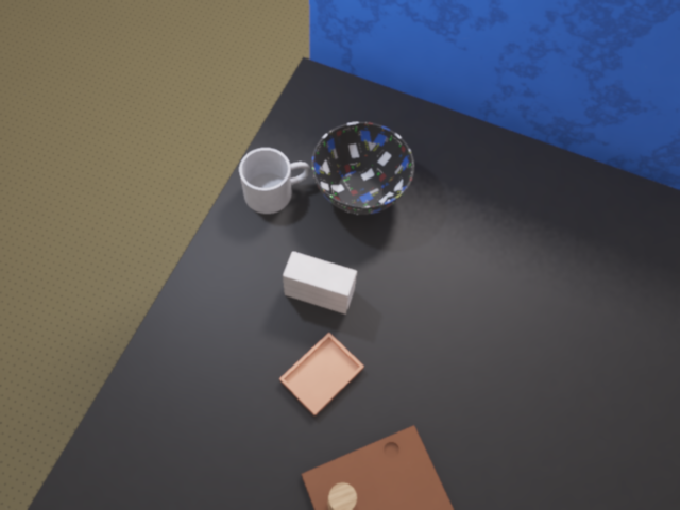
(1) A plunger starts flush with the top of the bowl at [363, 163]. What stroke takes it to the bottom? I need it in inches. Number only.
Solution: 3.3
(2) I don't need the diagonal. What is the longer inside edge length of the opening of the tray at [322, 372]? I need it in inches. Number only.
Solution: 3.8
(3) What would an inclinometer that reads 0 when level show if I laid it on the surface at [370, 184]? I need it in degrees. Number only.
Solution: 0
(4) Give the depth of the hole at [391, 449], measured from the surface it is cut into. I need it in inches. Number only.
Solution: 0.2
